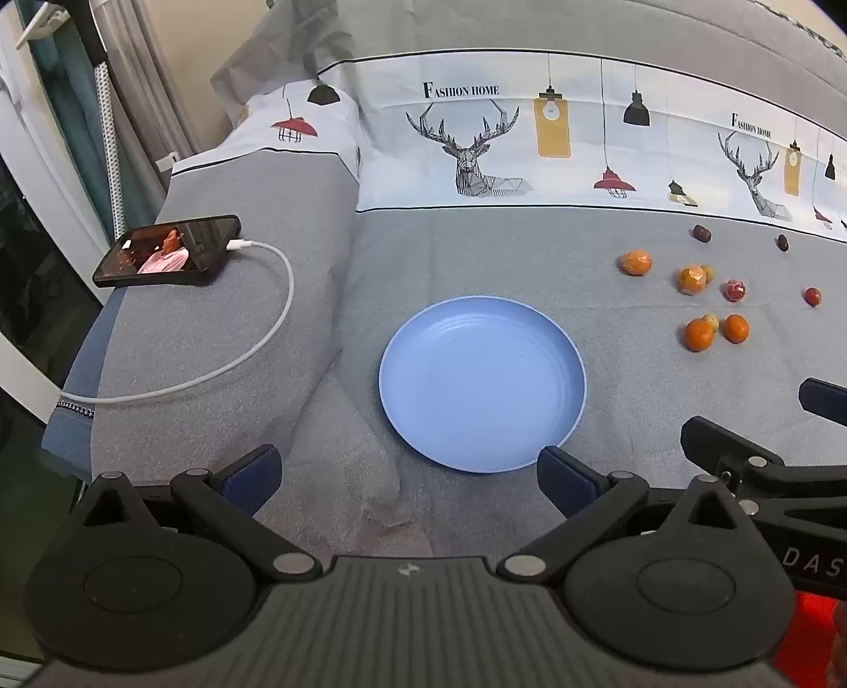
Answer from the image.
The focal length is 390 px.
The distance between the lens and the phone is thirty centimetres.
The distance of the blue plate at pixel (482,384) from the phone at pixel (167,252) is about thirty-three centimetres.
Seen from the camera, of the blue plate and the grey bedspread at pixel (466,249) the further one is the grey bedspread.
